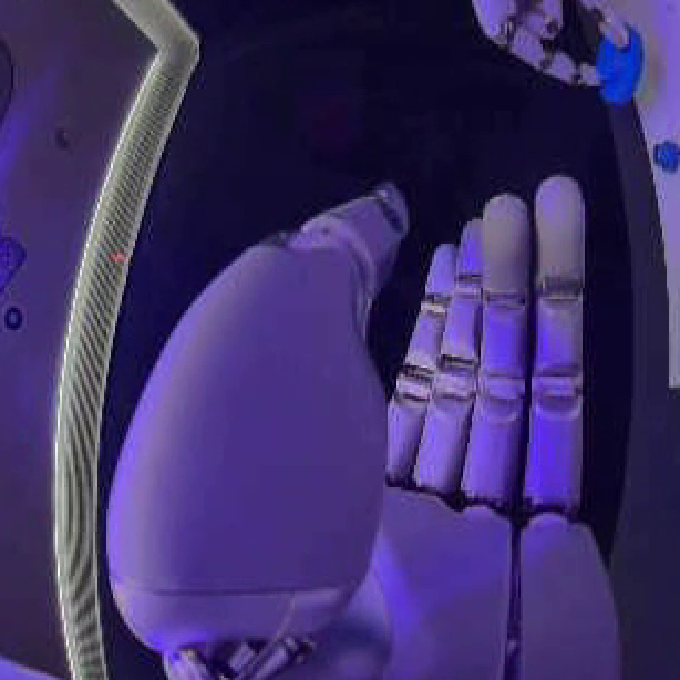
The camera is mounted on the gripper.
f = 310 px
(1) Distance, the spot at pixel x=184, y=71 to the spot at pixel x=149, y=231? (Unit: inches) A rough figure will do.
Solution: 31 inches
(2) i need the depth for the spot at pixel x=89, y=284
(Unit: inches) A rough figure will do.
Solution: 42 inches
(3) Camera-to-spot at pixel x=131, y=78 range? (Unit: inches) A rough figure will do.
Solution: 41 inches
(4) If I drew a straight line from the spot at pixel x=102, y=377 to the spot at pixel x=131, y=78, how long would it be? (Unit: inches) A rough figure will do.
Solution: 46 inches
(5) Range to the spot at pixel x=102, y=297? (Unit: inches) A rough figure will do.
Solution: 45 inches
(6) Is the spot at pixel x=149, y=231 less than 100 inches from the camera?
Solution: yes
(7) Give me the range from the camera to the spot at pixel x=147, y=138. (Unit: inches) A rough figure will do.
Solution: 47 inches
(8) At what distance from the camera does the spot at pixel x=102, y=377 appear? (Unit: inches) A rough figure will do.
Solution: 46 inches
